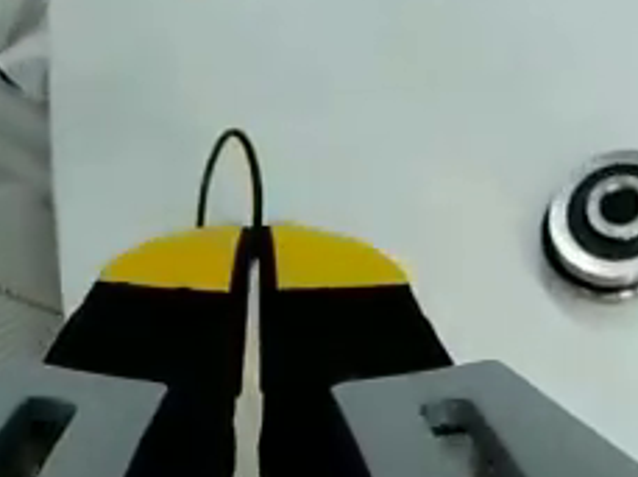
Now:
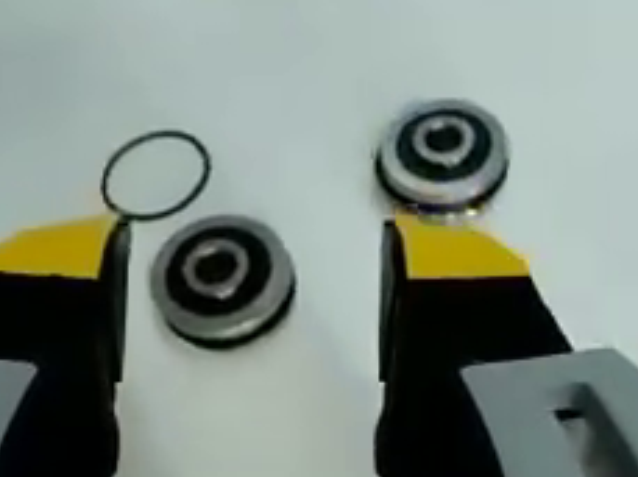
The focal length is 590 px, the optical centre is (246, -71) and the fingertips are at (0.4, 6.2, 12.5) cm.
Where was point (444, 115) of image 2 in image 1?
[619, 173]
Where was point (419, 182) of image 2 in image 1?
[592, 260]
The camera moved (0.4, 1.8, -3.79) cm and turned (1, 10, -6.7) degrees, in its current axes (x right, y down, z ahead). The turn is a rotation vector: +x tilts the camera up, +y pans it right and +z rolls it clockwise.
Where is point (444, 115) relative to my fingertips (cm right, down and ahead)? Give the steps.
Same point in image 1: (619, 173)
Lens distortion: too large to triangulate
Estimated depth ≈ 18.4 cm
Right of the camera ≈ 6.7 cm
Down from the camera ≈ 6.3 cm
From the fingertips = (right, down, depth) − fingertips = (6.7, 6.3, 18.4) − (0.4, 6.2, 12.5) = (6.3, 0.1, 5.9) cm
Would the fingertips close on that exact spot? no
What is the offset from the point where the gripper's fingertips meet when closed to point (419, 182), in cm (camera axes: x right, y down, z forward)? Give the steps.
Same point in image 1: (592, 260)
Lens distortion: too large to triangulate
Estimated depth ≈ 16.4 cm
Right of the camera ≈ 5.3 cm
Down from the camera ≈ 7.8 cm
From the fingertips = (right, down, depth) − fingertips = (5.3, 7.8, 16.4) − (0.4, 6.2, 12.5) = (4.9, 1.6, 3.9) cm
Would the fingertips close on that exact spot? no
